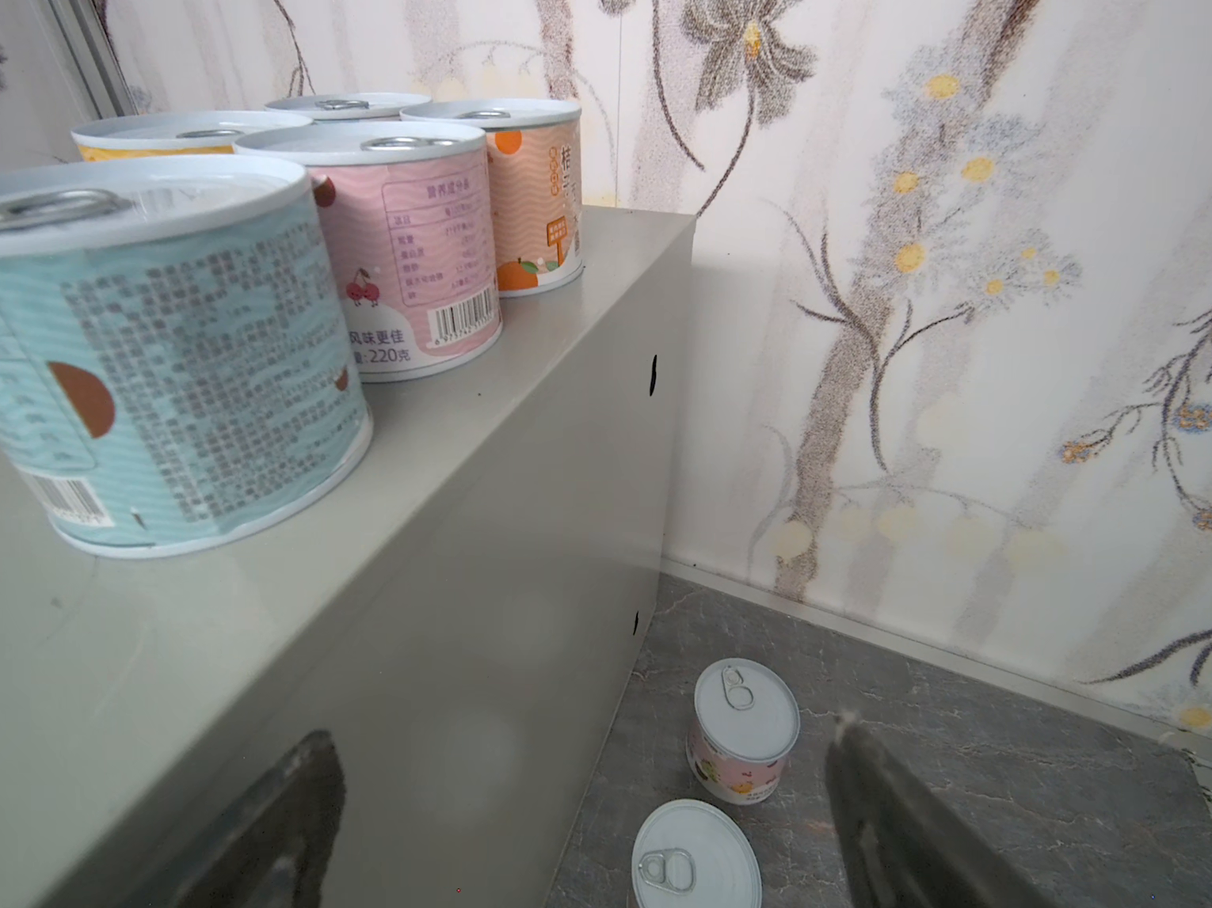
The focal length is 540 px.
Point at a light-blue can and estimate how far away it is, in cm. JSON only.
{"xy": [116, 298], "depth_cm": 8.9}
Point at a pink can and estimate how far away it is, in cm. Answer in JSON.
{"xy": [745, 730], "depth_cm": 38.3}
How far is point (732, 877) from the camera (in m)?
0.32
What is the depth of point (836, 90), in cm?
36.4
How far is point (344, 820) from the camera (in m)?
0.12
